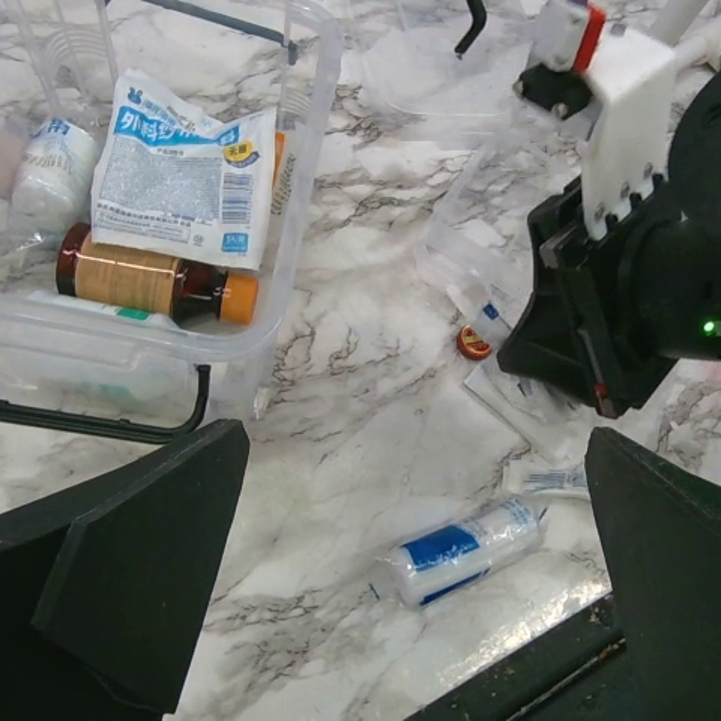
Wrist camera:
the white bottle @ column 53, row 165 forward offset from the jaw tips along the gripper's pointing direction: 192 mm
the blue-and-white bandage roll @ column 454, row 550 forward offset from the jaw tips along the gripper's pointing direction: 45 mm
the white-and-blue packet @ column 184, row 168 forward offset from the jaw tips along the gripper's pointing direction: 210 mm
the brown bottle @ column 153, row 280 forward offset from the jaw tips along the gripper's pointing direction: 154 mm
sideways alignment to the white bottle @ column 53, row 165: left 191 mm
